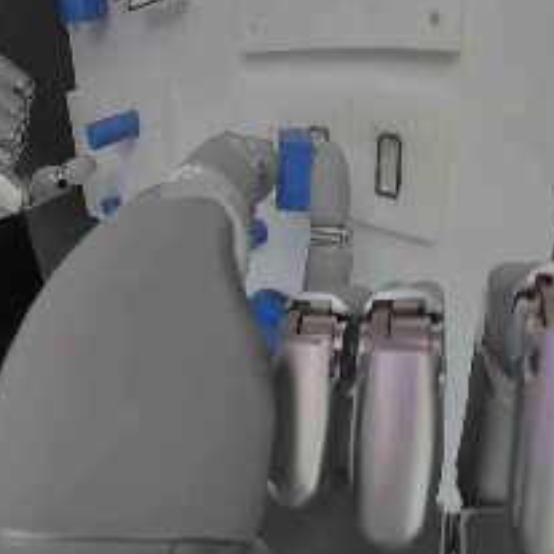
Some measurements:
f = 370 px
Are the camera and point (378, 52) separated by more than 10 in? no
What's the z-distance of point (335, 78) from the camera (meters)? The depth is 0.161 m.
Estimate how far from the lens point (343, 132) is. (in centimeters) 16.1 cm or so.
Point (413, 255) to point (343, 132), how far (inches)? It comes to 2.3 in.
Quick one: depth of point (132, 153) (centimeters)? 25.7 cm, roughly.
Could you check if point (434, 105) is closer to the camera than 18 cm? yes
